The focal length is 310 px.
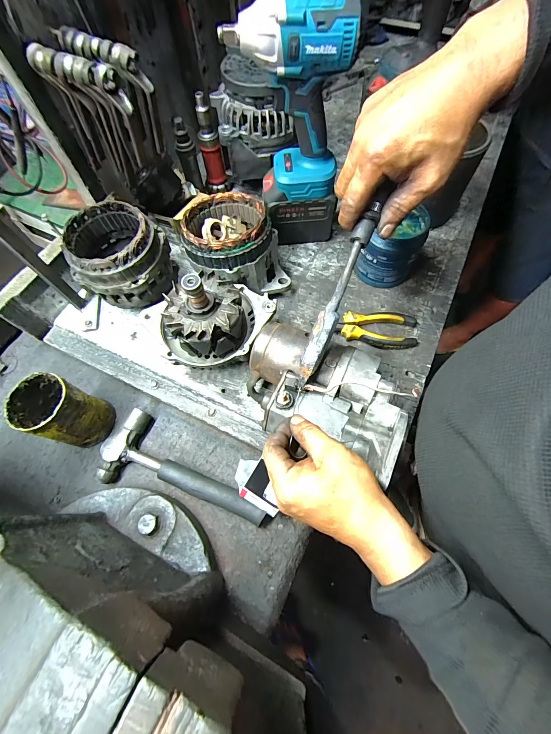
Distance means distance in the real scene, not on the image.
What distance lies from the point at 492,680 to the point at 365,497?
0.129m

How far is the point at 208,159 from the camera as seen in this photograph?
0.558 m

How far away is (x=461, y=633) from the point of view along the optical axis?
211 millimetres

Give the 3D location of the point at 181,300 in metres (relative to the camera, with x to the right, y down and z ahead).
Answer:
(-0.122, -0.086, 0.401)

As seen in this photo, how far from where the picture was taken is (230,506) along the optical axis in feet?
1.310

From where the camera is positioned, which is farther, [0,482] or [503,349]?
[0,482]

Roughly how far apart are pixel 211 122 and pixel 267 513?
0.615m

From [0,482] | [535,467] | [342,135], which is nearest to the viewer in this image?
[535,467]

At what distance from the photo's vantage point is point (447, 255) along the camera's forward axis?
533 mm

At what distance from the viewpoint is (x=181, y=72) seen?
52.6 cm

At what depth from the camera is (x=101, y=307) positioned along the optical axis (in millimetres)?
512

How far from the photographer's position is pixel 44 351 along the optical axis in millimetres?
539

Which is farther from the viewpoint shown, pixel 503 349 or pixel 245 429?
pixel 245 429

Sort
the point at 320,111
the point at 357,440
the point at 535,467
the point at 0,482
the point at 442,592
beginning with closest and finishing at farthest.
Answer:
the point at 535,467
the point at 442,592
the point at 357,440
the point at 320,111
the point at 0,482

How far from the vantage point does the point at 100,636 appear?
0.498 feet

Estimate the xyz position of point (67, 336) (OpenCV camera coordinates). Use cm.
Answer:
(-34.3, -5.0, 50.8)

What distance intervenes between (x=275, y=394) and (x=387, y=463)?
0.461ft

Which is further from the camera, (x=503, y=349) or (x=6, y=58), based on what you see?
(x=6, y=58)

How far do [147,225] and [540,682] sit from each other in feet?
1.926

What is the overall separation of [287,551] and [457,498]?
0.229 m

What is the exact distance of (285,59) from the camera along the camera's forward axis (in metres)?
0.326

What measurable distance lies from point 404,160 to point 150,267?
0.344m

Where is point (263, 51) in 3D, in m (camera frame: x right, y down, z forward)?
(-0.013, -0.332, 0.323)
